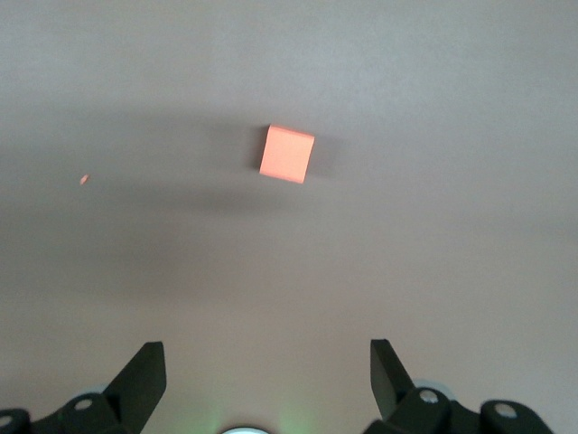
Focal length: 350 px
d(the orange block seen at x=287, y=154, the surface at x=513, y=219) (cm): 37.1
the orange block seen at x=287, y=154 distance to camera (cm): 46.8
sensor-to-surface at x=425, y=58 distance (cm): 46.2
d(the surface at x=344, y=35, the surface at x=311, y=119) (cm): 11.4
the surface at x=181, y=286 or the surface at x=23, y=59 farther away: surface at x=181, y=286
lens-to-surface at x=513, y=219 distance (cm): 54.2
sensor-to-surface at x=344, y=35 distance (cm): 45.0
depth at the surface at x=437, y=155 (cm): 50.7
